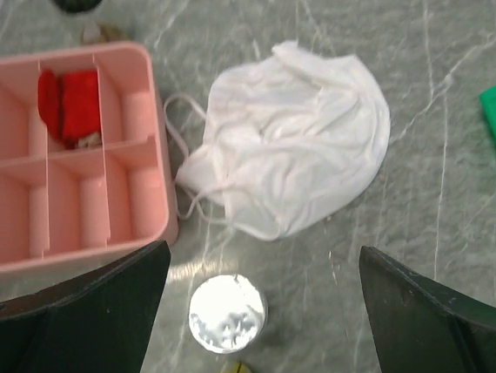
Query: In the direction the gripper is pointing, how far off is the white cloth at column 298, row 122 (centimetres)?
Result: 28 cm
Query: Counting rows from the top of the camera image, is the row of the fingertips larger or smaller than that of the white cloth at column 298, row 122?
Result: larger
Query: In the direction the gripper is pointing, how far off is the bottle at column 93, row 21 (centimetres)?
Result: 36 cm
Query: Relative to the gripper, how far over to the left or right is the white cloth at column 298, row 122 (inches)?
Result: right: 1 in
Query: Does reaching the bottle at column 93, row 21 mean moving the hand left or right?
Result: left
